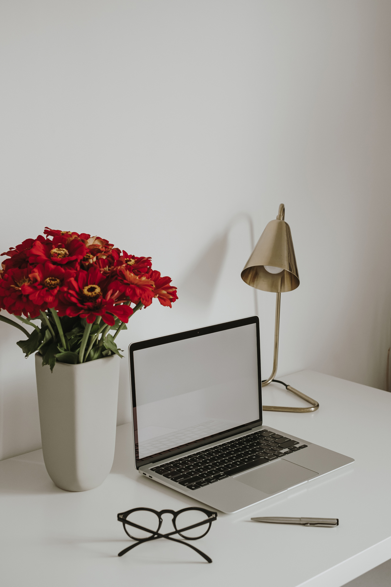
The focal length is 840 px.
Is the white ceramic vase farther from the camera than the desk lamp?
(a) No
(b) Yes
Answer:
a
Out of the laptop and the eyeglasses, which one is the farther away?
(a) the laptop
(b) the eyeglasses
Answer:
a
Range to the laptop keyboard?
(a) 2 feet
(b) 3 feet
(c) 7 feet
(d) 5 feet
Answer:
d
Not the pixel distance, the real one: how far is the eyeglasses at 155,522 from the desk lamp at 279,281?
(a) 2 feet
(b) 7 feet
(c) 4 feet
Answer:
a
